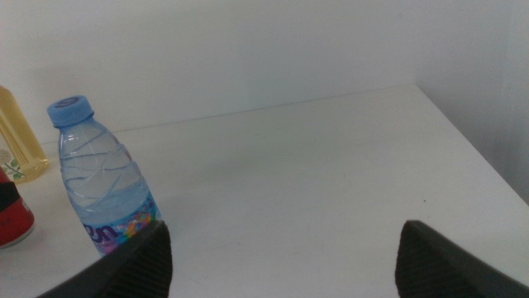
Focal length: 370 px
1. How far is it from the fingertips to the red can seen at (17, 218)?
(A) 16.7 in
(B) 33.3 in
(A) 16.7 in
